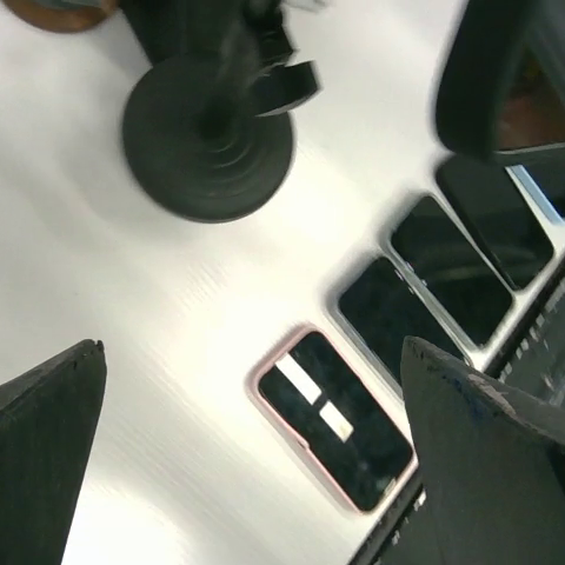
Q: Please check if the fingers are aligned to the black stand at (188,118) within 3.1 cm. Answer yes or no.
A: No.
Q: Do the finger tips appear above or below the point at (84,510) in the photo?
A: Above.
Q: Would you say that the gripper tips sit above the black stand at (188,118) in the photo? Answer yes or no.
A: No.
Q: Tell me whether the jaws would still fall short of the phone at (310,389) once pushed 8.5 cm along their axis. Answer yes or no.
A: Yes.
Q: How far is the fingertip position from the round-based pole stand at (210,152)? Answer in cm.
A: 22 cm.
